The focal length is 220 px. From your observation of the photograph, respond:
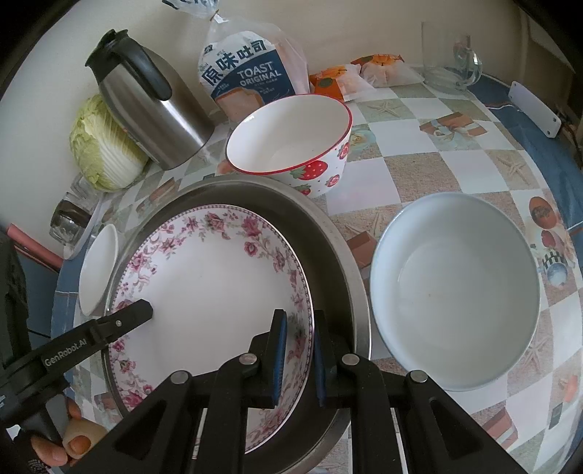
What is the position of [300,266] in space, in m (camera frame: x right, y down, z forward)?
(0.003, 0.005, 0.116)

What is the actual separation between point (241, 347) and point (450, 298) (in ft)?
0.47

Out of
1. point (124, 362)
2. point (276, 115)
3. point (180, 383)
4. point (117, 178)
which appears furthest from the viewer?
point (117, 178)

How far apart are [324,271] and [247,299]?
0.06 meters

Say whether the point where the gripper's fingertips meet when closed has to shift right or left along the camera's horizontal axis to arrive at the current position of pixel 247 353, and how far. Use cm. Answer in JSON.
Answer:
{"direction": "left", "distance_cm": 1.9}

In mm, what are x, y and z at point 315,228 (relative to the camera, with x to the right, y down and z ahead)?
(11, -16, 125)

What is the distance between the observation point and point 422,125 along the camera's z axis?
204mm

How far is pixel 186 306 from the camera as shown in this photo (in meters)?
0.16

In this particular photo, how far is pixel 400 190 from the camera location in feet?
0.60

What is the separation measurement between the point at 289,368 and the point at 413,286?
91 millimetres

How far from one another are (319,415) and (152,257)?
7.05 inches

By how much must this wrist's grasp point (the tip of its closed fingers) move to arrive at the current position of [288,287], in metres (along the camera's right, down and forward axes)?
(-0.005, -0.018, 0.003)

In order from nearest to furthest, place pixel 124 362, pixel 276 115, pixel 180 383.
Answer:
pixel 180 383
pixel 124 362
pixel 276 115

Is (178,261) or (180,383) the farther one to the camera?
(178,261)

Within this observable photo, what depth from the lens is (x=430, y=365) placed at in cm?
9.7

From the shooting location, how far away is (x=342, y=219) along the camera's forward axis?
0.618ft

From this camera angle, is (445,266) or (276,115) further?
(276,115)

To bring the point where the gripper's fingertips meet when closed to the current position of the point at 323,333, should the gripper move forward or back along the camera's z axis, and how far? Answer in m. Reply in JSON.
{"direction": "back", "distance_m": 0.037}

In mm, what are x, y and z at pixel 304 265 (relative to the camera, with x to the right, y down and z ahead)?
(5, 5, 122)

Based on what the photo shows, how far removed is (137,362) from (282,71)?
0.34 meters

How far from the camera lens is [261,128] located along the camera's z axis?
202 mm

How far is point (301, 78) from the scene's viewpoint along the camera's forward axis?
8.89 inches

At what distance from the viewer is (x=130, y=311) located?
0.14 metres

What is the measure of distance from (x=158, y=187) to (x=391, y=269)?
14.39 inches

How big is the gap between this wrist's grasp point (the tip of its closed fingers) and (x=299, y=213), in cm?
6.2

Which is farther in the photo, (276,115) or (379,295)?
(276,115)

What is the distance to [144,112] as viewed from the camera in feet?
0.73
